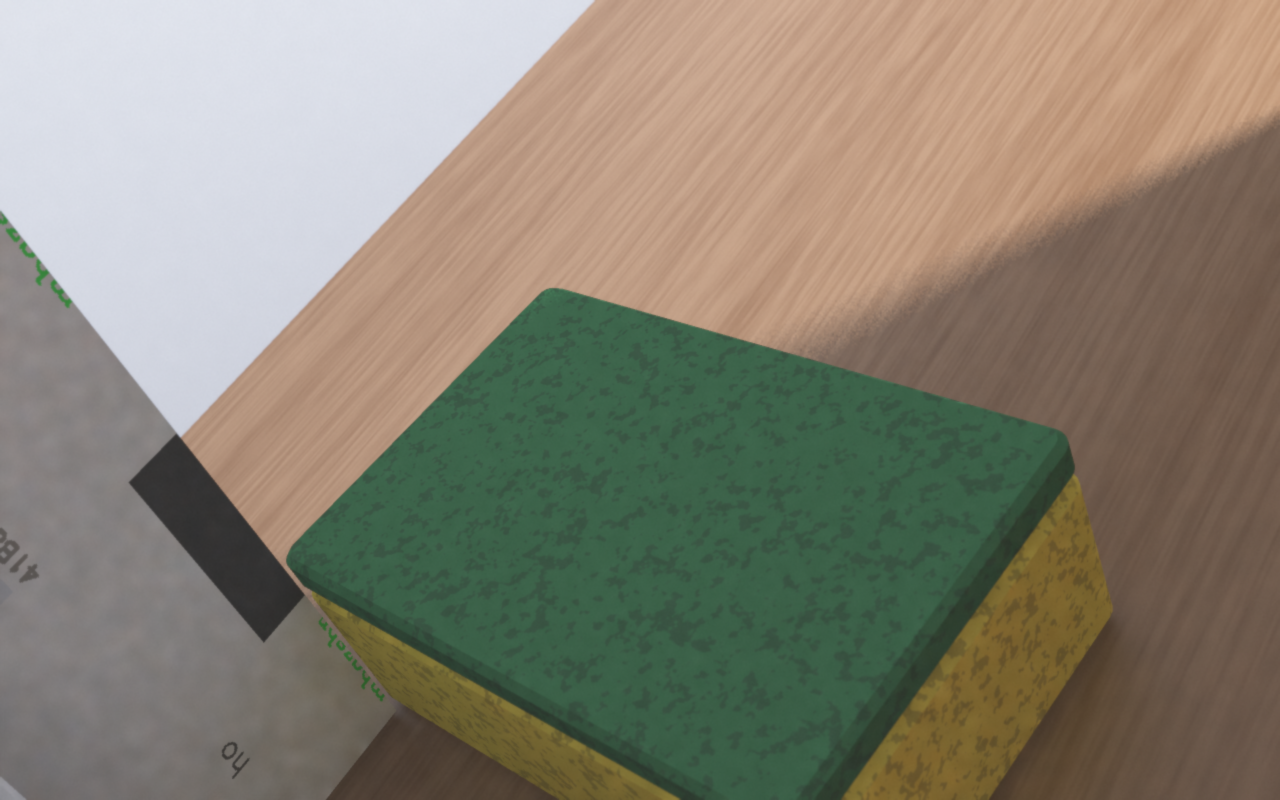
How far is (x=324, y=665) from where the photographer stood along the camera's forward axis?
0.689ft

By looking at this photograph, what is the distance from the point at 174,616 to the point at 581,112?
0.17 m

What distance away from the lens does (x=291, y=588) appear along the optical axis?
203mm

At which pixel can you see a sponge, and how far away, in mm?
(712, 569), 175 mm

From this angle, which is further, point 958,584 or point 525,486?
point 525,486

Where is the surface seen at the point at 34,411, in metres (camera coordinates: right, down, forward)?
(-0.067, 0.001, 0.171)

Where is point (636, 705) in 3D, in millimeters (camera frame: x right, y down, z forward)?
(0, 32, 165)

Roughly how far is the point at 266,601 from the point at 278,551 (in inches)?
2.35

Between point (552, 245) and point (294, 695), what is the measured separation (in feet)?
0.38

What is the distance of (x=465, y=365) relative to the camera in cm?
27.7

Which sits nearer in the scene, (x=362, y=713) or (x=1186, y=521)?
(x=1186, y=521)

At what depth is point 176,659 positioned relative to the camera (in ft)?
0.63

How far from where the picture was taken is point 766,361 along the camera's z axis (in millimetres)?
197

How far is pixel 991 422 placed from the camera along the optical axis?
0.18 m

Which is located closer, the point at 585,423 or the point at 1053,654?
the point at 1053,654

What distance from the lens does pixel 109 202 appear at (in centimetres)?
47.9

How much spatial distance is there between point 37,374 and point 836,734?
3.71 inches

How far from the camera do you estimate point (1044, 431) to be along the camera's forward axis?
17.2 centimetres
